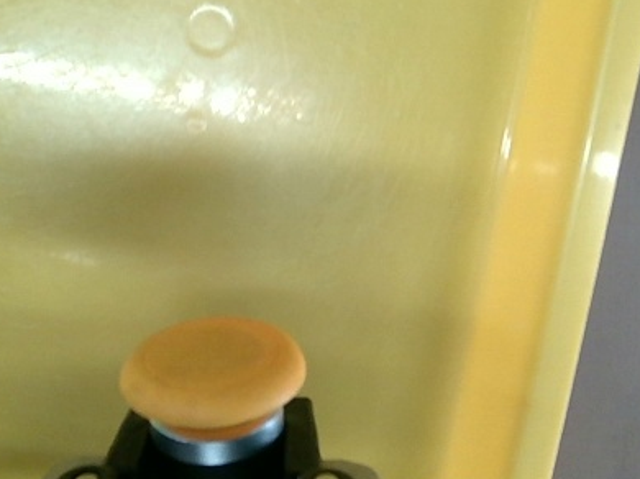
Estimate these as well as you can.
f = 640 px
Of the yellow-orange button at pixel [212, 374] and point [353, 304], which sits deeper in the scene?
point [353, 304]
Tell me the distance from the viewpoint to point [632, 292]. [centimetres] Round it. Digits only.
25
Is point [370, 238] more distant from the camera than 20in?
no
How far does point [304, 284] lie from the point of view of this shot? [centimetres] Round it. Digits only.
22
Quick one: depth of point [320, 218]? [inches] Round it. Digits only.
8
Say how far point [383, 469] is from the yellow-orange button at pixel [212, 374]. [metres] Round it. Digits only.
0.12
